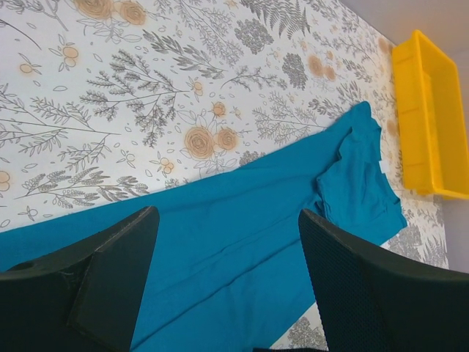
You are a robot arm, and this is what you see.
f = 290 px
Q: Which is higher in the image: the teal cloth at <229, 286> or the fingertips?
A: the fingertips
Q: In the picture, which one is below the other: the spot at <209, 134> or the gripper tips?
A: the gripper tips
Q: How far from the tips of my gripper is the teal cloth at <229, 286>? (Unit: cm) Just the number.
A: 21.3
